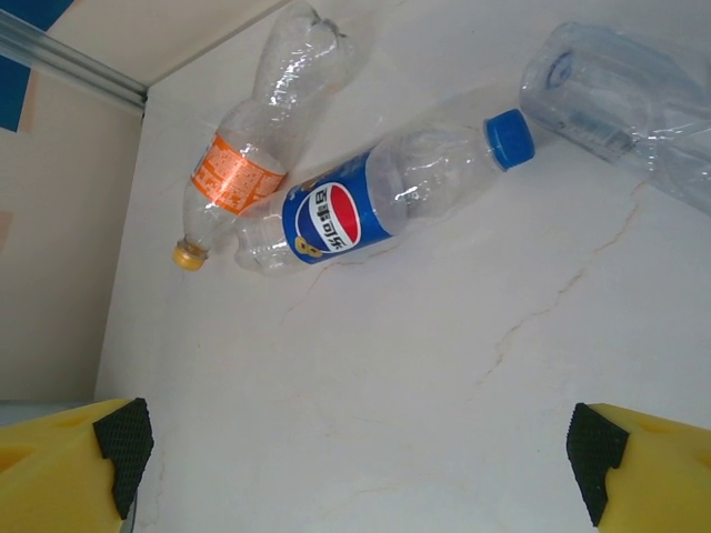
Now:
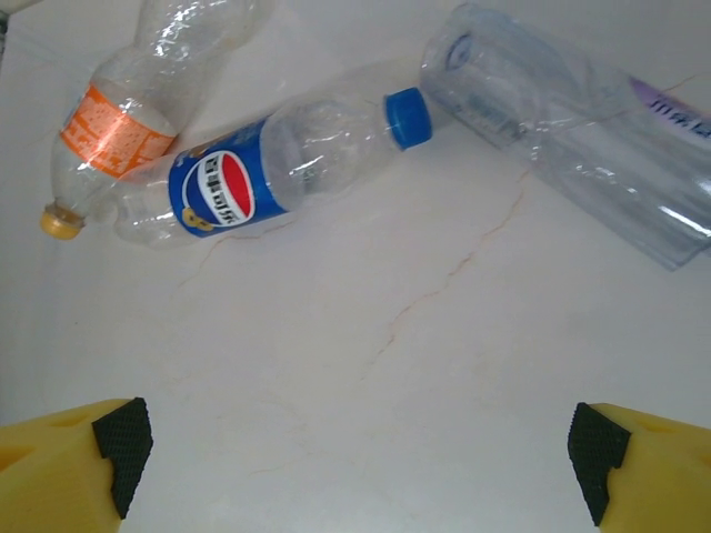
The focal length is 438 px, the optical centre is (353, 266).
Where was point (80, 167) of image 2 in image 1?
[207, 206]
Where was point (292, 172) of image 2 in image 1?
[397, 198]
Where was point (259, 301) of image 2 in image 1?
[364, 323]
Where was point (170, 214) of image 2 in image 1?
[284, 243]
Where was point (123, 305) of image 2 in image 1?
[239, 329]
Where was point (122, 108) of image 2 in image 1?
[242, 152]
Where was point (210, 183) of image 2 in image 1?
[320, 213]
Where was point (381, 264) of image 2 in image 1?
[486, 284]
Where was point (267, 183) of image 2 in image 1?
[373, 210]
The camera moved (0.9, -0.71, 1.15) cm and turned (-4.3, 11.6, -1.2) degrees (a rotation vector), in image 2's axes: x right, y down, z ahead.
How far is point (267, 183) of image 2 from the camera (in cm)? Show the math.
Same point in image 1: (373, 210)
Lens distortion: small
Without the rotation = (373, 210) rotated by (4.3, -11.6, 1.2) degrees = (285, 175)
Parallax in x = 285 - 267 = 18 px
Pixels from centre = 285 - 353 = -68 px
Depth = (focal length * move right - pixels from centre * move ahead) / parallax = (438 * 0.9 - (-68) * 1.15) / 18 = (394.2 - (-78.2)) / 18 = 472.4 / 18 = 26.2 cm
